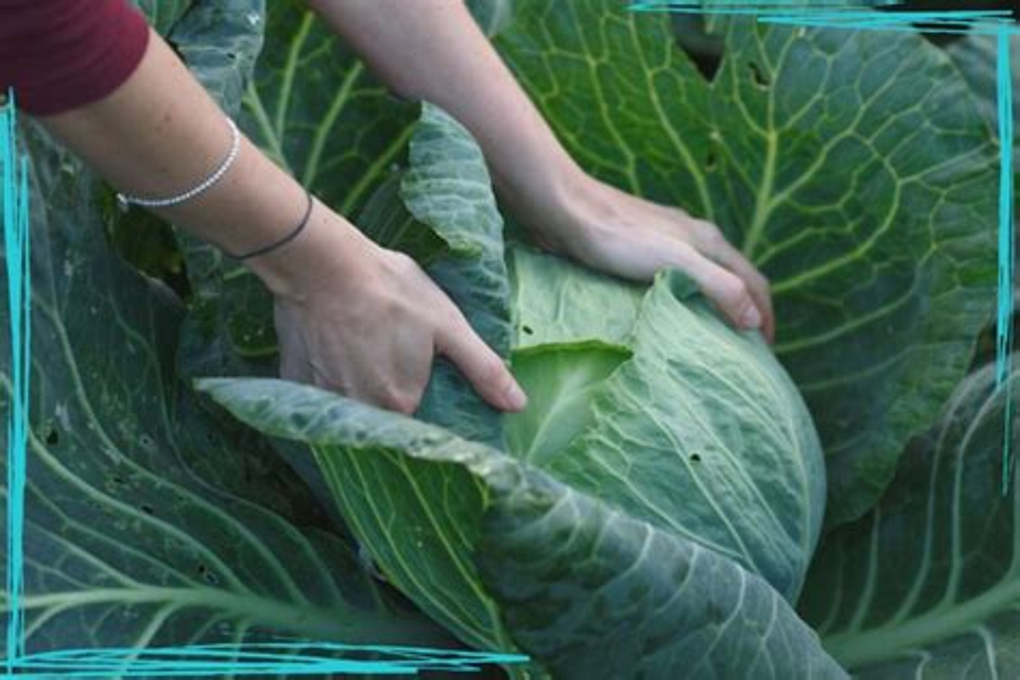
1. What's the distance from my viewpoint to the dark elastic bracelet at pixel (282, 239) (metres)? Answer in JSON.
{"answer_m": 1.29}
